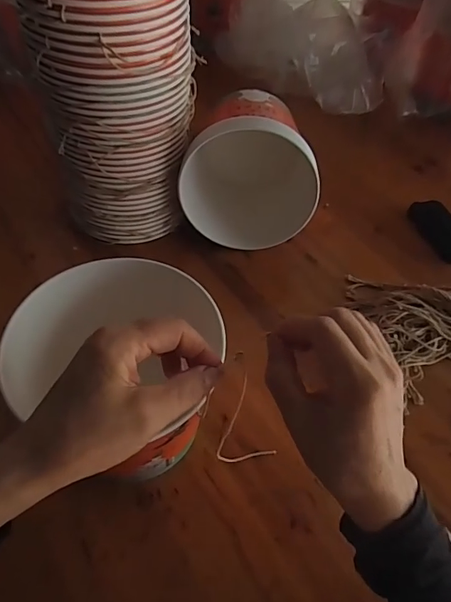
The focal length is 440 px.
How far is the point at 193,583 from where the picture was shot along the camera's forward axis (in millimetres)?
346

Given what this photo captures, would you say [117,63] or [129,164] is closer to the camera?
[117,63]

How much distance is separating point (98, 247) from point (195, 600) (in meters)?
0.406

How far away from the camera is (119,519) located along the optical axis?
1.227 feet

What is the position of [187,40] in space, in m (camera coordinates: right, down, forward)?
(-0.039, -0.265, 0.444)

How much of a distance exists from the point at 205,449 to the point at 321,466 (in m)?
0.184

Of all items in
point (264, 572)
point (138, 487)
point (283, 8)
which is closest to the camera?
point (264, 572)

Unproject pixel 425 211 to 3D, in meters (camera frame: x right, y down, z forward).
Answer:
(0.285, -0.127, 0.621)

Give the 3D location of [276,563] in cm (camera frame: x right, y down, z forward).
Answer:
(4.1, 21.4, 35.5)

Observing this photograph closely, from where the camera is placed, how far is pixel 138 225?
1.804 ft

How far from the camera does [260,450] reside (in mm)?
416

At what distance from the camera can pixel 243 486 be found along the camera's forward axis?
15.50 inches

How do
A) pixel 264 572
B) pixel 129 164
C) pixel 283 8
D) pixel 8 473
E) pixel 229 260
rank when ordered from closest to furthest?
1. pixel 8 473
2. pixel 264 572
3. pixel 129 164
4. pixel 229 260
5. pixel 283 8

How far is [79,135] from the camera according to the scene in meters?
0.457

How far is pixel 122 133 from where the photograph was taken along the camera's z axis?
0.453m

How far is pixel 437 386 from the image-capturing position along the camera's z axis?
1.530ft

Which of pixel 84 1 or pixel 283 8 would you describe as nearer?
pixel 84 1

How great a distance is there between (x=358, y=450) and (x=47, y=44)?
422 mm

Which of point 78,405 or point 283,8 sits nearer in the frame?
point 78,405

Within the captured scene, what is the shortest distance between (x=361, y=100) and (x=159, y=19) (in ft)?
1.402

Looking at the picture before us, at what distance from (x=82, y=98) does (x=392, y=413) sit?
0.394m

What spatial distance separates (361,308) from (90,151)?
13.99 inches

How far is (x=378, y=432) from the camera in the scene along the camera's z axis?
0.784 feet
